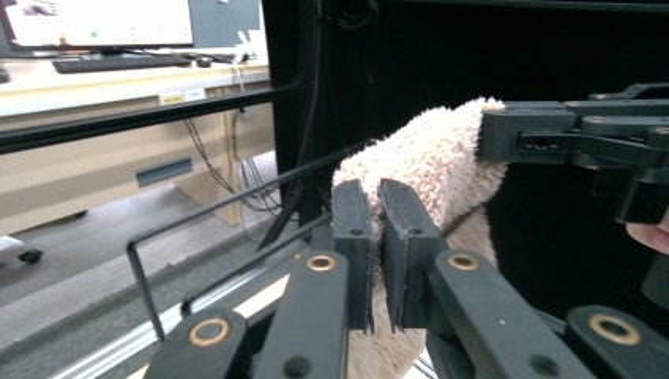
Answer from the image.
### Between the surface at (27, 49) and the surface at (609, 27), which is at greater depth?
(A) the surface at (609, 27)
(B) the surface at (27, 49)
B

### Between the surface at (414, 270) and the surface at (81, 142), which is at greater depth?
(A) the surface at (81, 142)
(B) the surface at (414, 270)
A

### Between the surface at (216, 141) and the surface at (76, 158), which is at greater depth?
(A) the surface at (216, 141)
(B) the surface at (76, 158)
A

### What distance is the surface at (556, 258) from the camera at?
(A) 1.671 meters
(B) 0.648 meters
(C) 1.041 meters
(D) 2.683 meters
C

